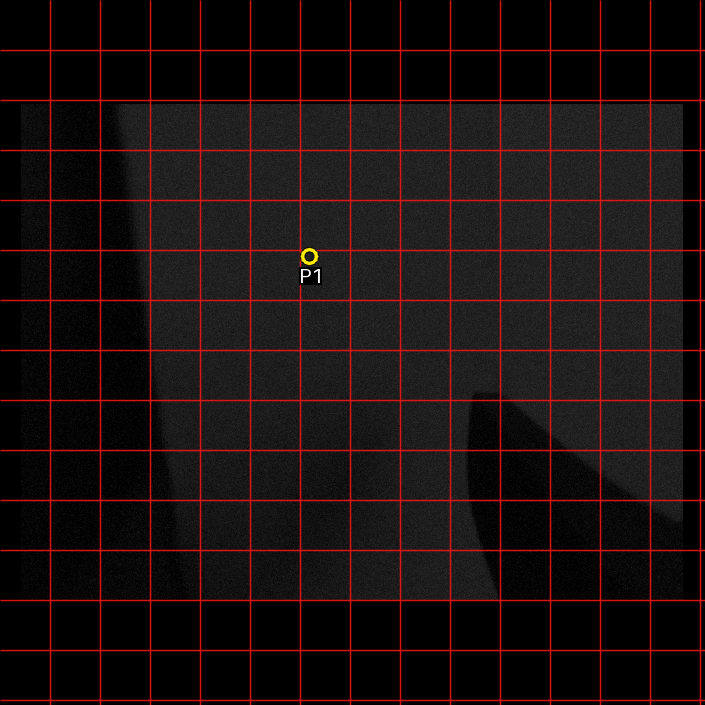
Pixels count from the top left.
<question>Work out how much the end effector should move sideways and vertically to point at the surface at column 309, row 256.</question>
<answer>Left by 0.5 centimeters, up by 3.4 centimeters</answer>
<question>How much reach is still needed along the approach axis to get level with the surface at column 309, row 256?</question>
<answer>About 0.8 centimeters</answer>
